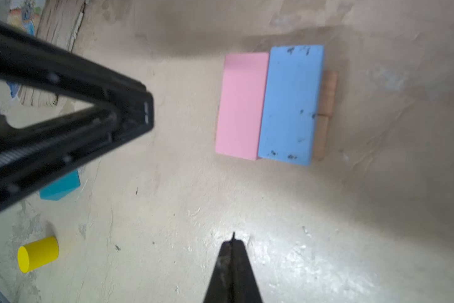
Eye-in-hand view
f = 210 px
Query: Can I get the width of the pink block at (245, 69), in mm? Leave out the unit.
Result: 28
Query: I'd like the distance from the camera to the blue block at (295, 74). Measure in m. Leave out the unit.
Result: 0.117
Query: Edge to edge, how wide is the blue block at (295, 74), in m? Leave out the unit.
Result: 0.029
